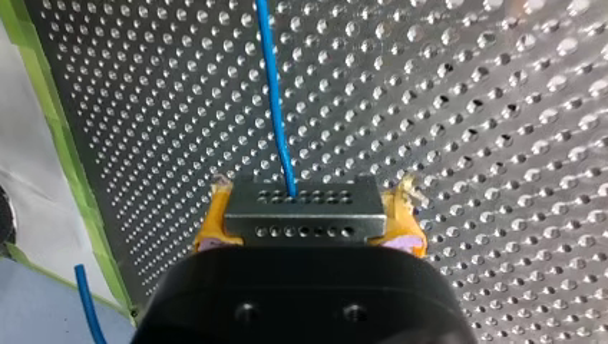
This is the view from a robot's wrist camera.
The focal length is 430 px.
- farther one between the spot at (267, 96) and the spot at (70, 195): spot at (70, 195)
- the spot at (241, 156) depth value (centimeters): 37.3
- the spot at (175, 244) z-depth (centimeters): 50.1
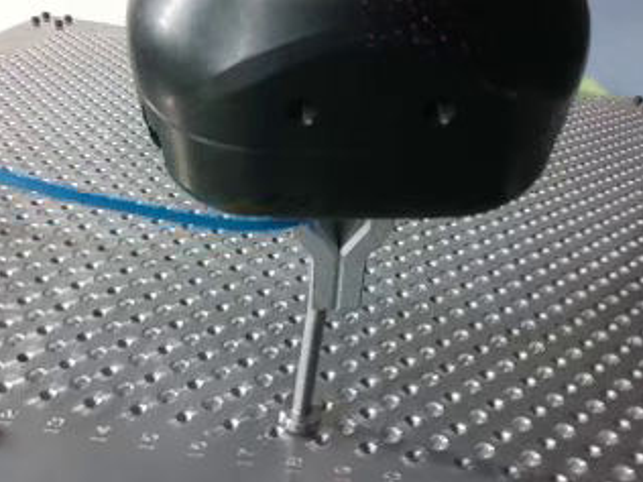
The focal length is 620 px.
- farther one between the spot at (513, 318) and the spot at (517, 236): spot at (517, 236)
- the spot at (593, 452) depth value (centimeters): 28.0
- the spot at (558, 177) z-depth (centimeters): 55.0
